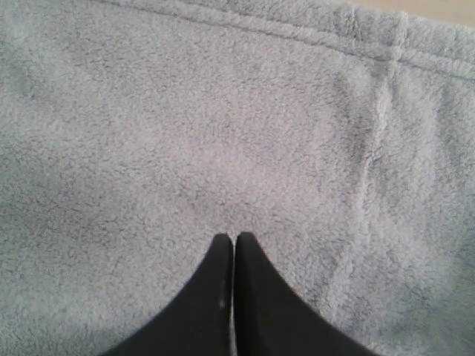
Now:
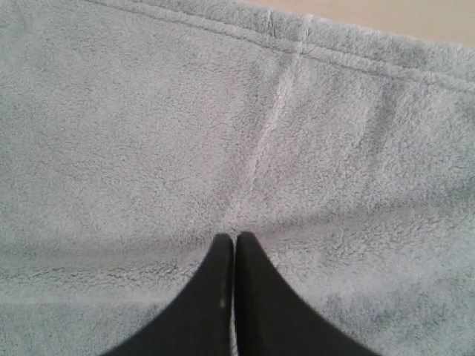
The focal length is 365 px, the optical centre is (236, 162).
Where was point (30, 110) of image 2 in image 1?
out of view
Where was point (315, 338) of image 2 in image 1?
on the gripper
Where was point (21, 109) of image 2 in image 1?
out of view
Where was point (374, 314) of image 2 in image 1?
out of view
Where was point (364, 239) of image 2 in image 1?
hidden
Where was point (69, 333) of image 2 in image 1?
out of view
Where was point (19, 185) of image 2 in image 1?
out of view
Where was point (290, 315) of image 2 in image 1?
on the gripper
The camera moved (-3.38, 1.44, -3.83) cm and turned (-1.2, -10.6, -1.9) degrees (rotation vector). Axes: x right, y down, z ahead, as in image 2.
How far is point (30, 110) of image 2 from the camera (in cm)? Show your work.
In image 1: out of view, so can't triangulate
Depth by eye ≈ 22.4 cm
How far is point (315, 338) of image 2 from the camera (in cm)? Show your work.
In image 1: it moves with the camera, so can't triangulate
Depth by eye ≈ 6.4 cm
